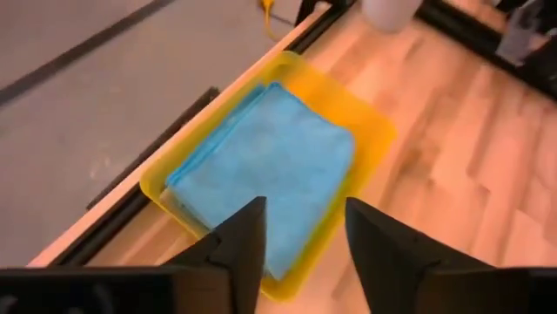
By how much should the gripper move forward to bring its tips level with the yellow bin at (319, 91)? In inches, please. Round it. Roughly 14 inches ahead of the tips.
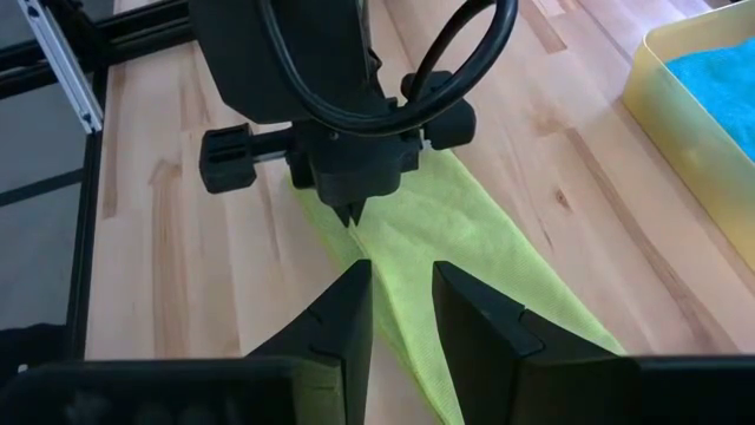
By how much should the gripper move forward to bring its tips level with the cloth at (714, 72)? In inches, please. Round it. Roughly 10 inches ahead of the tips.
